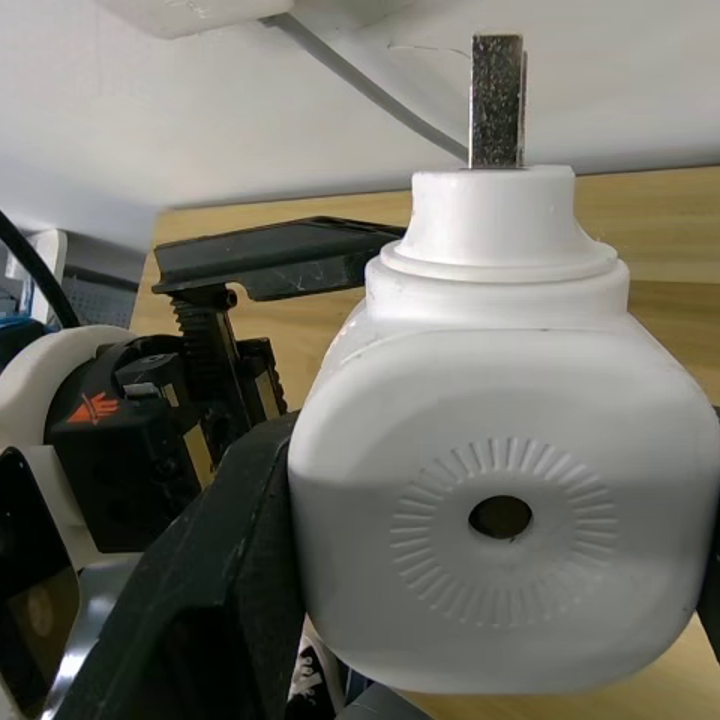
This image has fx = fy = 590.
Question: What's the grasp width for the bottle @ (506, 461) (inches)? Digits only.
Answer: 2.1

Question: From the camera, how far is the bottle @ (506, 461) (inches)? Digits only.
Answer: 2.9

